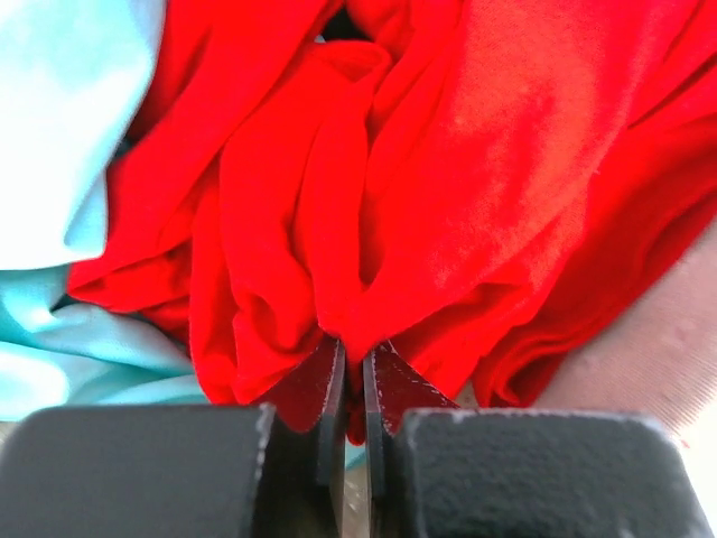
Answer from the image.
Could you figure out which of the spot at pixel (251, 522) and the teal t-shirt near (67, 146) is farther away?
the teal t-shirt near (67, 146)
For this image, determine the depth of the bright red t-shirt near (448, 191). Use inches.
around 4.6 inches
Which has more distance from the camera: the spot at pixel (258, 149) or the spot at pixel (406, 400)?
the spot at pixel (258, 149)
Is the spot at pixel (399, 291) more in the foreground than the spot at pixel (307, 141)? (Y/N)
Y
